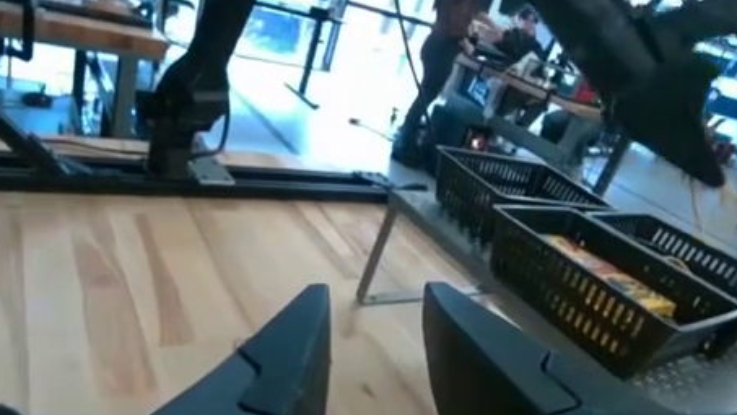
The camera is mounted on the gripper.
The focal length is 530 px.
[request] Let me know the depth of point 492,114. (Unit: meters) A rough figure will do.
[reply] 3.74 meters.
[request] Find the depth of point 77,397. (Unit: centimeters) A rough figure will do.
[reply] Estimated at 36 centimeters.
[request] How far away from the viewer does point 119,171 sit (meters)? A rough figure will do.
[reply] The depth is 0.65 meters.
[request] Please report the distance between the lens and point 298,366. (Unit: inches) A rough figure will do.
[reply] I'd estimate 3 inches.
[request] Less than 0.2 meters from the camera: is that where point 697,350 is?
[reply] Nope.
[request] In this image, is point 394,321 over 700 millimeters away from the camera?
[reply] Nope.
